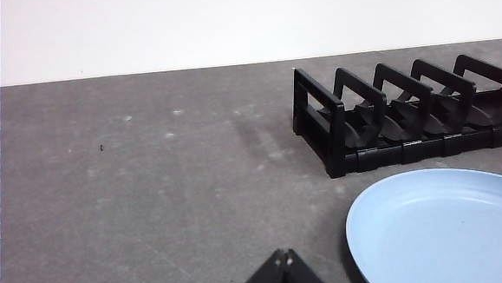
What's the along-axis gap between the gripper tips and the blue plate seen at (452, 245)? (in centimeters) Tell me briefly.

Around 15.6 centimetres to go.

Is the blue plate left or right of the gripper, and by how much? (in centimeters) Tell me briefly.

Roughly 13.1 centimetres to the right.

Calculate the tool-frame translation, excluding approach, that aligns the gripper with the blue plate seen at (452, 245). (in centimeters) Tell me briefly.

You'd move 13.1 centimetres to the right and 8.1 centimetres down.

